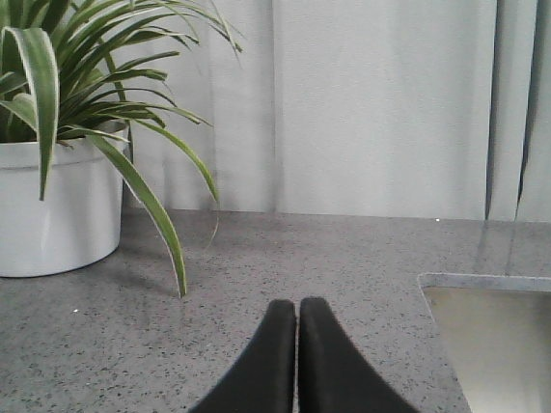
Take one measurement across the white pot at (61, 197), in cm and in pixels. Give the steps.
Actual span ≈ 12.5 cm
Endpoints: (61, 145), (61, 272)
Span in pixels = 272 - 145 = 127 px
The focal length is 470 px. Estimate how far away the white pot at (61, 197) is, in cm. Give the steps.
Distance = focal length * actual span / span in pixels = 470 * 12.5 / 127 = 46.3 cm
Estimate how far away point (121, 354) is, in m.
0.347
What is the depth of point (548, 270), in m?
0.504
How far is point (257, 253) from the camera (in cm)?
52.9
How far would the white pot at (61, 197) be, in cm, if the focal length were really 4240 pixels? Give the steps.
Distance = focal length * actual span / span in pixels = 4240 * 12.5 / 127 = 417.3 cm
